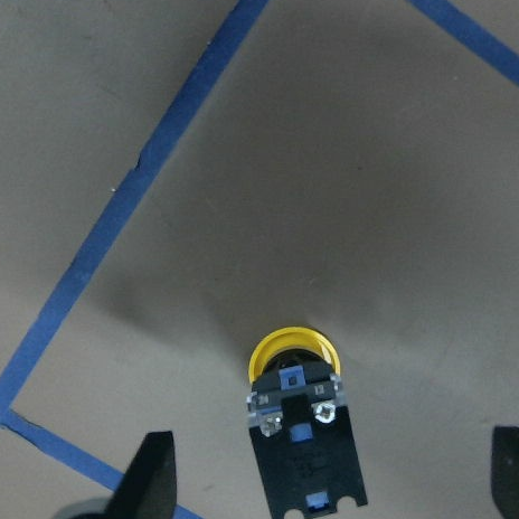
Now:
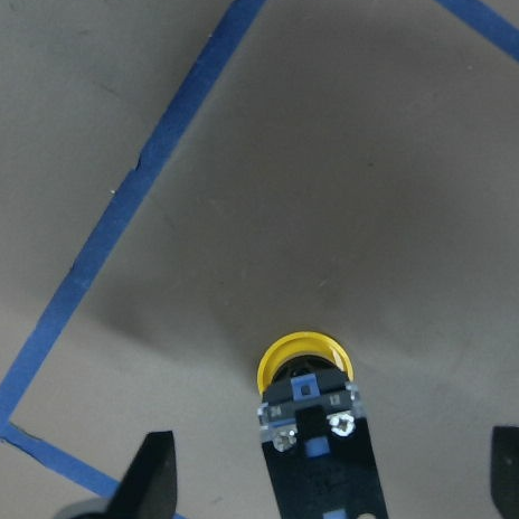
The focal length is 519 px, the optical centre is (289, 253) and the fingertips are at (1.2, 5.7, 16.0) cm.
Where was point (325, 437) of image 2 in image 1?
[308, 423]
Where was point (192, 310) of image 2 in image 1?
[188, 304]
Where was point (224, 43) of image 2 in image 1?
[222, 50]
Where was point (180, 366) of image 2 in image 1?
[175, 357]
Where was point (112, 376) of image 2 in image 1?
[110, 366]
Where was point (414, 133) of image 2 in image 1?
[402, 139]
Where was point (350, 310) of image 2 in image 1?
[339, 307]
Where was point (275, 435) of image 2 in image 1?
[262, 421]
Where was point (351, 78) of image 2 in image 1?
[343, 86]
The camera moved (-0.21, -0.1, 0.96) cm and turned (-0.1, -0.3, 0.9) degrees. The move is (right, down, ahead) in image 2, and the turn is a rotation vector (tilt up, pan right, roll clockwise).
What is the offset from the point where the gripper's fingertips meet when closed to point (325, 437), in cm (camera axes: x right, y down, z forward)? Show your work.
Same point in image 1: (308, 423)
Lens distortion: small
Without the rotation = (308, 423) rotated by (0.1, 0.3, -0.9) degrees = (313, 422)
Parallax in y = 422 − 437 = -15 px
Pixels from centre = 422 − 253 = 169 px
Depth = (focal length × move down − pixels from centre × move ahead) / parallax = (519 × (-0.1) − 169 × 0.96) / (-15) = (-51.9 − 162.24) / (-15) = -214.14 / (-15) = 14.3 cm
Right of the camera = (x − centre x) × depth / focal length = (325 − 289) × 14.3 / 519 = 1.0 cm
Down from the camera = (y − centre y) × depth / focal length = (437 − 253) × 14.3 / 519 = 5.1 cm
From the fingertips = (right, down, depth) − fingertips = (1.0, 5.1, 14.3) − (1.2, 5.7, 16.0) = (-0.2, -0.6, -1.7) cm
Between the fingers? yes
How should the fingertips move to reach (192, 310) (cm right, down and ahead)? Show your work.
Same point in image 1: (188, 304)
Lens distortion: small
Without the rotation = (188, 304) rotated by (0.1, 0.3, -0.9) degrees = (192, 305)
Parallax in y = 305 − 310 = -5 px, too small to triangulate
Depth by eye ≈ 20.9 cm
Right of the camera = (x − centre x) × depth / focal length = (192 − 289) × 20.9 / 519 = -3.9 cm
Down from the camera = (y − centre y) × depth / focal length = (310 − 253) × 20.9 / 519 = 2.3 cm
From the fingertips = (right, down, depth) − fingertips = (-3.9, 2.3, 20.9) − (1.2, 5.7, 16.0) = (-5.1, -3.4, 4.9) cm
Between the fingers? no
